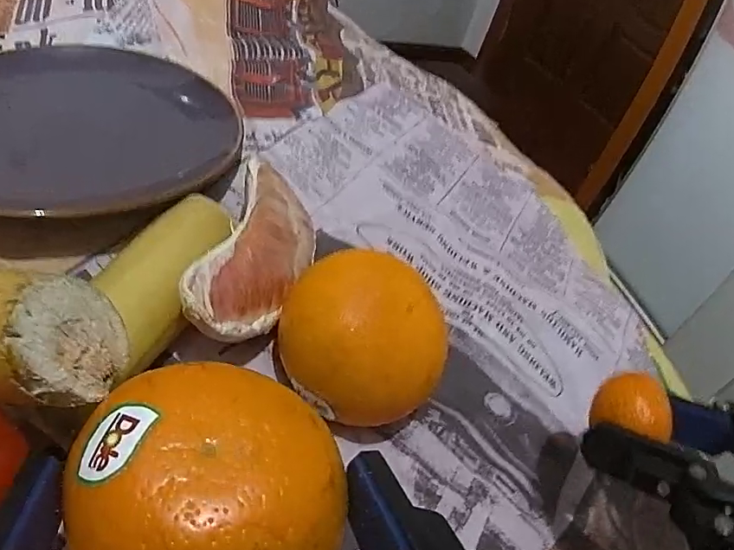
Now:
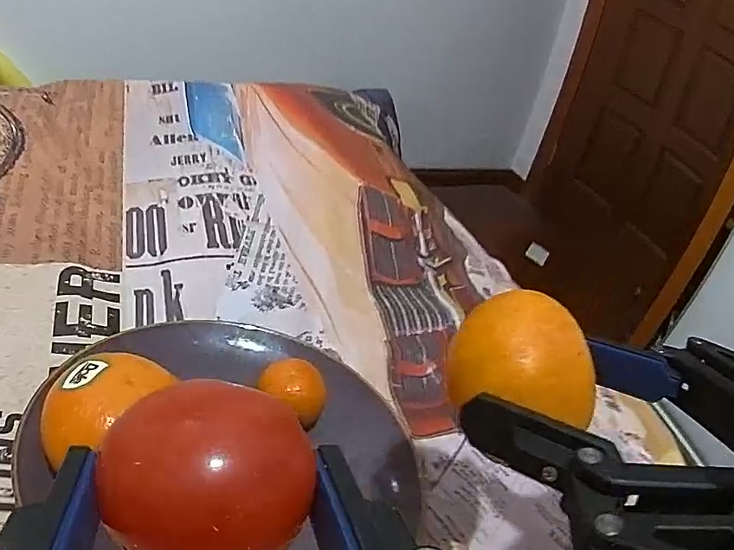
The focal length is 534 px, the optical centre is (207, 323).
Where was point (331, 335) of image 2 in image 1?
[180, 54]
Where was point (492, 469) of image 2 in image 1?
[331, 146]
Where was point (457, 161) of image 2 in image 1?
[407, 35]
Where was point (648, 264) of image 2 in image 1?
[601, 140]
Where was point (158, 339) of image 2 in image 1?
[21, 55]
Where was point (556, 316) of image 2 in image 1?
moved
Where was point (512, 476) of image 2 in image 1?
[354, 155]
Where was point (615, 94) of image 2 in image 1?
out of view
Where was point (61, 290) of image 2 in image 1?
out of view
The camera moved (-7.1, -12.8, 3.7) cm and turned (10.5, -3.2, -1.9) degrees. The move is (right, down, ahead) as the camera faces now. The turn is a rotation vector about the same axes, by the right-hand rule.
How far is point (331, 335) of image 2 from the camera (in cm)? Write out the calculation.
Match in image 1: (180, 54)
Lens distortion: too large to triangulate
Depth ≈ 32.5 cm
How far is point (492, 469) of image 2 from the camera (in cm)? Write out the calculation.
Match in image 1: (331, 146)
Lens distortion: too large to triangulate
Depth ≈ 26.4 cm
